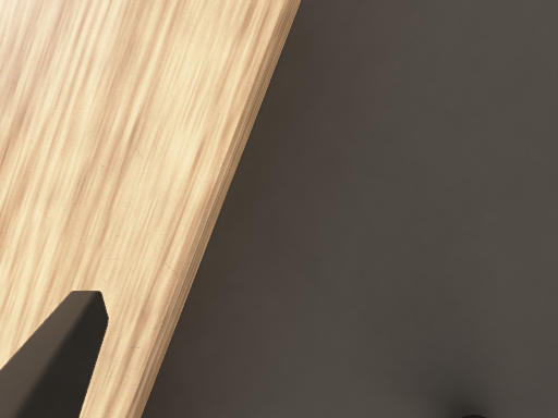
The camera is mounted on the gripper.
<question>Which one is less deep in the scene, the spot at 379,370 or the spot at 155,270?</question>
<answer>the spot at 155,270</answer>
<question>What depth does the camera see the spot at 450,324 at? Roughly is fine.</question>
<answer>87 centimeters</answer>
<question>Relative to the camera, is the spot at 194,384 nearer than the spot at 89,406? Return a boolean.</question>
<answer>false</answer>
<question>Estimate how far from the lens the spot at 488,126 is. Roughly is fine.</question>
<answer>83 centimeters</answer>
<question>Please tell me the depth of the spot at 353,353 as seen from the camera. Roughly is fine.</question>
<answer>89 centimeters</answer>
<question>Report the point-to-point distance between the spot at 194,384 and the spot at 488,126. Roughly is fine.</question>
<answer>65 centimeters</answer>
